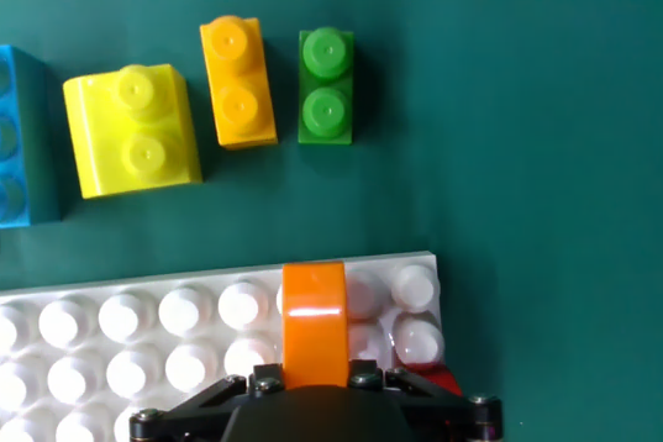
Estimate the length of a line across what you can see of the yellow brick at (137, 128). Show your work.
True span ≈ 6.3 cm
Endpoints: (73, 140), (191, 119)
Span in the image = √((191 - 73)² + (140 - 119)²) = 120 px
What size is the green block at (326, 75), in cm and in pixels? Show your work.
True span ≈ 6.2 cm
Endpoints: (326, 27), (326, 143)
Span in the image = 143 - 27 = 116 px
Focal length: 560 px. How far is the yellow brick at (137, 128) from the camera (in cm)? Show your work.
Depth = focal length · true span / span in the image = 560 · 6.3 / 120 = 29.4 cm
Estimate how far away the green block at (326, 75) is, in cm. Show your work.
Depth = focal length · true span / span in the image = 560 · 6.2 / 116 = 29.9 cm
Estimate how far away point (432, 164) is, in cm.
34.3
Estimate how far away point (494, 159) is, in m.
0.34
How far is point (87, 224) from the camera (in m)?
0.34
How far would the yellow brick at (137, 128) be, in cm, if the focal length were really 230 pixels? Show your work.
Depth = focal length · true span / span in the image = 230 · 6.3 / 120 = 12.1 cm
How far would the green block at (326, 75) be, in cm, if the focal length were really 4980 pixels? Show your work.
Depth = focal length · true span / span in the image = 4980 · 6.2 / 116 = 266.2 cm
